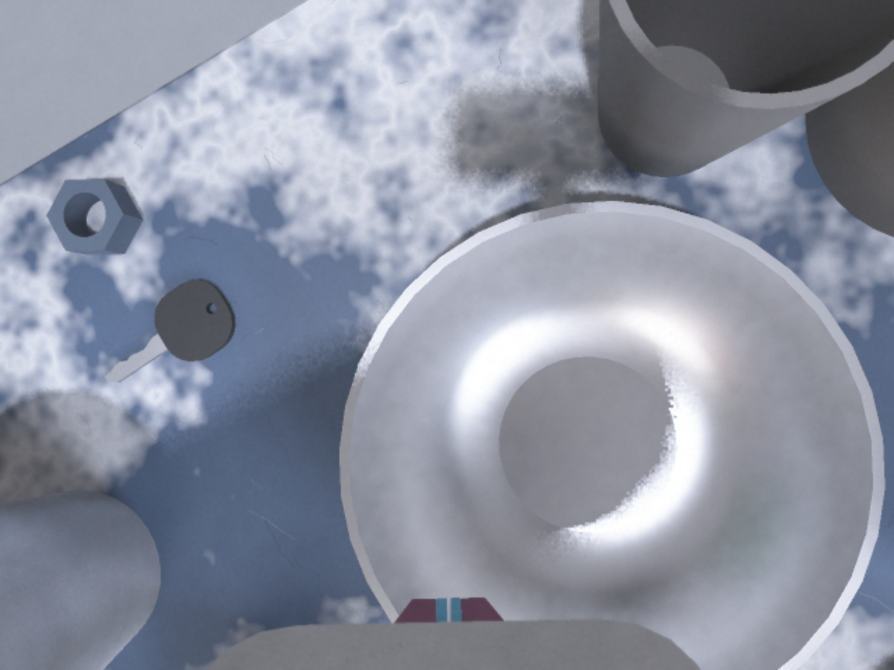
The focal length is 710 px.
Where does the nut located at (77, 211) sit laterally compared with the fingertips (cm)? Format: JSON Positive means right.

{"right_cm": -13.7}

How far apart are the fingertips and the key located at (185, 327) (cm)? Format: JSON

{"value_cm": 15.5}

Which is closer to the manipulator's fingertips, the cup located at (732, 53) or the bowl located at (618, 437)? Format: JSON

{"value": "bowl"}

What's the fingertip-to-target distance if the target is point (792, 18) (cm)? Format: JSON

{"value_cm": 18.0}

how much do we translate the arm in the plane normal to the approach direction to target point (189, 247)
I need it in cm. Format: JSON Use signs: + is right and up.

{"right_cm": -9.6, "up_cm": 8.3}

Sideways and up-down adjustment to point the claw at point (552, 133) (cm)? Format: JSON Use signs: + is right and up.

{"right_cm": 3.8, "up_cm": 12.3}

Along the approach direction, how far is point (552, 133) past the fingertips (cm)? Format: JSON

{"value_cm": 10.5}

